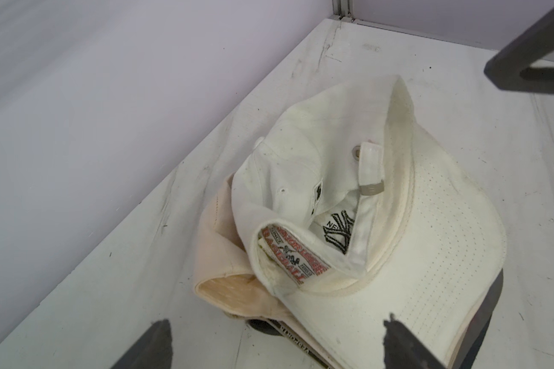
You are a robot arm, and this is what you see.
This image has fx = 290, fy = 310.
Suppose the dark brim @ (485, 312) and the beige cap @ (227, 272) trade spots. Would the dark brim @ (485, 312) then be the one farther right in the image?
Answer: No.
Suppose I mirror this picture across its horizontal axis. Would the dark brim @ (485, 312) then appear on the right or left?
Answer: Right.
